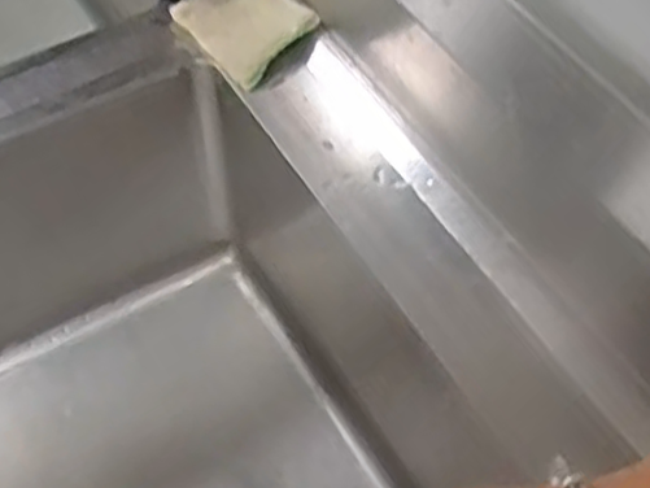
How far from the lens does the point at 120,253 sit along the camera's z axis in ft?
2.573

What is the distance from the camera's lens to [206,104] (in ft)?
2.222

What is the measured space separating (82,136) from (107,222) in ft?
0.358

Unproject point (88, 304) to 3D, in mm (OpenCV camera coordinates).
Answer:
(-211, 54, 805)

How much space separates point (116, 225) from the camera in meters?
0.757

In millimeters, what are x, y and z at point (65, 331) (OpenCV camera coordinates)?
(-229, 77, 794)

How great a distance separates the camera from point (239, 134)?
0.703 m

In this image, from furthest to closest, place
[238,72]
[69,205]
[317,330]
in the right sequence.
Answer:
[317,330]
[69,205]
[238,72]

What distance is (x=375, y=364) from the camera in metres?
0.742

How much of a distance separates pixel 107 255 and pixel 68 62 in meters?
0.188

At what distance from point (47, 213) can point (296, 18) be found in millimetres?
249

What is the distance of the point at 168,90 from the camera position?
0.665 m

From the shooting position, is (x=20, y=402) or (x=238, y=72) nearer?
(x=238, y=72)

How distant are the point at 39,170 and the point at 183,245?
18.1 centimetres

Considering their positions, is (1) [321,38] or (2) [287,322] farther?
(2) [287,322]

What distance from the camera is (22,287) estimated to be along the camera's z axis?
2.484ft

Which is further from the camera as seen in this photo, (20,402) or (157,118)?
(20,402)

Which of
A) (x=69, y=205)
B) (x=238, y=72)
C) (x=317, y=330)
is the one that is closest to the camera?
(x=238, y=72)

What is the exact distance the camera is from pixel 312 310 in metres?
0.795

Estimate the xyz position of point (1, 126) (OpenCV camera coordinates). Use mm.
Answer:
(-228, -83, 631)

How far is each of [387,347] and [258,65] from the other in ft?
0.825

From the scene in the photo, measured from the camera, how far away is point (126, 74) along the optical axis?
2.116 feet

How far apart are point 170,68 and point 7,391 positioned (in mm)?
325
